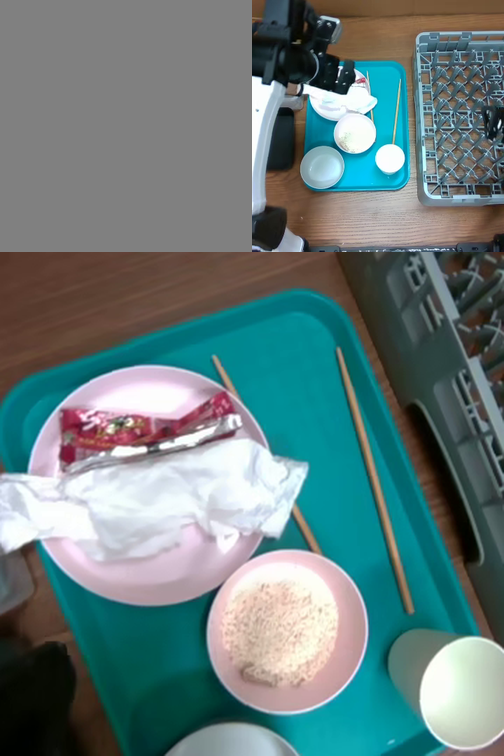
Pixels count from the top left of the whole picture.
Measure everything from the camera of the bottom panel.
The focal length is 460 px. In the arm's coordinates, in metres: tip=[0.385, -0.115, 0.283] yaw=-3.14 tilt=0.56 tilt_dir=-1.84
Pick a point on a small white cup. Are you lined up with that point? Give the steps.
Small white cup: at (462, 689)
Going straight down, the gripper lands at: (235, 578)
Offset right in the image ~ 0.157 m
Offset up in the image ~ -0.075 m
Image right, in the arm's axes = (cos(yaw), sin(yaw)) = (cos(-3.14), sin(-3.14)) = (-1.000, -0.002)
Image up, in the arm's axes = (-sin(yaw), cos(yaw)) = (0.002, -1.000)
Move = offset right * image right + offset up * image up = 0.157 * (-1.000, -0.002) + (-0.075) * (0.002, -1.000) = (-0.157, 0.075) m
Target = tip + move = (0.385, -0.115) + (-0.157, 0.075) = (0.228, -0.040) m
Distance to move = sqrt((-0.157)**2 + 0.075**2) = 0.174 m
Lined up (within 0.02 m)? 0.174 >= 0.02, so no
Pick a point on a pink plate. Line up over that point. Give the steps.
Pink plate: at (83, 552)
Going straight down, the gripper lands at: (235, 578)
Offset right in the image ~ -0.114 m
Offset up in the image ~ 0.017 m
Image right, in the arm's axes = (cos(yaw), sin(yaw)) = (cos(-3.14), sin(-3.14)) = (-1.000, -0.002)
Image up, in the arm's axes = (-sin(yaw), cos(yaw)) = (0.002, -1.000)
Move = offset right * image right + offset up * image up = -0.114 * (-1.000, -0.002) + 0.017 * (0.002, -1.000) = (0.114, -0.017) m
Target = tip + move = (0.385, -0.115) + (0.114, -0.017) = (0.499, -0.132) m
Distance to move = sqrt(0.114**2 + (-0.017)**2) = 0.115 m
Lined up before moving (within 0.02 m)? 0.115 >= 0.02, so no
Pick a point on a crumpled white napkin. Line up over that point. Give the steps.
Crumpled white napkin: at (158, 496)
Going straight down, the gripper lands at: (235, 578)
Offset right in the image ~ -0.057 m
Offset up in the image ~ 0.059 m
Image right, in the arm's axes = (cos(yaw), sin(yaw)) = (cos(-3.14), sin(-3.14)) = (-1.000, -0.002)
Image up, in the arm's axes = (-sin(yaw), cos(yaw)) = (0.002, -1.000)
Move = offset right * image right + offset up * image up = -0.057 * (-1.000, -0.002) + 0.059 * (0.002, -1.000) = (0.057, -0.059) m
Target = tip + move = (0.385, -0.115) + (0.057, -0.059) = (0.442, -0.174) m
Distance to move = sqrt(0.057**2 + (-0.059)**2) = 0.082 m
Lined up before moving (within 0.02 m)? 0.082 >= 0.02, so no
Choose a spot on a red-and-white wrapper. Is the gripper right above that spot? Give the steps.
Red-and-white wrapper: at (144, 426)
Going straight down, the gripper lands at: (235, 578)
Offset right in the image ~ -0.072 m
Offset up in the image ~ 0.116 m
Image right, in the arm's axes = (cos(yaw), sin(yaw)) = (cos(-3.14), sin(-3.14)) = (-1.000, -0.002)
Image up, in the arm's axes = (-sin(yaw), cos(yaw)) = (0.002, -1.000)
Move = offset right * image right + offset up * image up = -0.072 * (-1.000, -0.002) + 0.116 * (0.002, -1.000) = (0.072, -0.116) m
Target = tip + move = (0.385, -0.115) + (0.072, -0.116) = (0.457, -0.231) m
Distance to move = sqrt(0.072**2 + (-0.116)**2) = 0.137 m
Lined up (within 0.02 m)? 0.137 >= 0.02, so no
